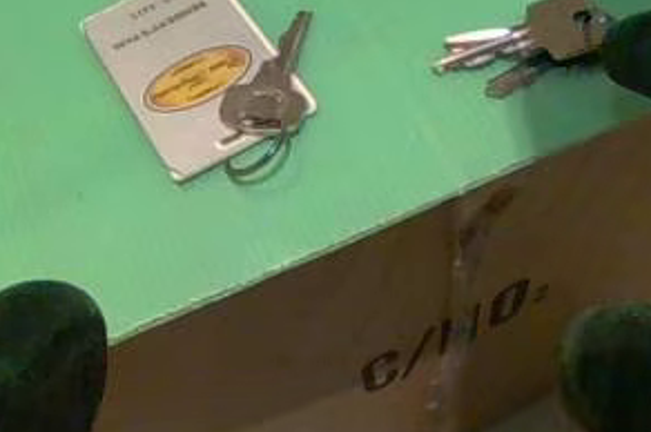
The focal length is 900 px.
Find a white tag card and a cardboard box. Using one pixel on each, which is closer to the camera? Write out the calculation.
White tag card: at (179, 70), depth ≈ 27.2 cm
Cardboard box: at (442, 330), depth ≈ 43.5 cm
Compare the depths: 27.2 < 43.5
Closer: white tag card
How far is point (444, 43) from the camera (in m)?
0.261
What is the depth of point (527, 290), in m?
0.446
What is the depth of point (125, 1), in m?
0.289
